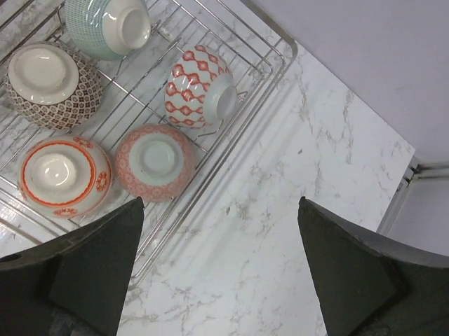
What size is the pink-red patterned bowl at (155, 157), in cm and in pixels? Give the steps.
Actual size ≈ 10.3 cm
Edges: (116, 163), (194, 163)
Size in pixels = 194 − 116 = 78 px
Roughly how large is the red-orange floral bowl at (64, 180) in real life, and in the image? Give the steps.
Actual size ≈ 10.4 cm
Edges: (59, 217), (70, 135)
Size in pixels = √((70 − 59)² + (217 − 135)²) = 83 px
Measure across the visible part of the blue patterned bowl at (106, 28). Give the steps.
Actual size ≈ 9.6 cm
Edges: (68, 30), (150, 30)
Size in pixels = 150 − 68 = 82 px
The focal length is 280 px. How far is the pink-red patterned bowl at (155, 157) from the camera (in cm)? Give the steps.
Depth = focal length × actual size ÷ size in pixels = 280 × 10.3 ÷ 78 = 37.0 cm
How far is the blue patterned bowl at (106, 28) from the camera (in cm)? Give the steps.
Depth = focal length × actual size ÷ size in pixels = 280 × 9.6 ÷ 82 = 32.8 cm
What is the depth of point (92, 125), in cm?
40.9
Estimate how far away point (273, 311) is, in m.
0.461
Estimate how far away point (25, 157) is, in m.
0.326
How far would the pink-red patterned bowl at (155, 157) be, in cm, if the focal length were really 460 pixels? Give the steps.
Depth = focal length × actual size ÷ size in pixels = 460 × 10.3 ÷ 78 = 60.7 cm
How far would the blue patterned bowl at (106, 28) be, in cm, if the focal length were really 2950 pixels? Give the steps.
Depth = focal length × actual size ÷ size in pixels = 2950 × 9.6 ÷ 82 = 345.4 cm
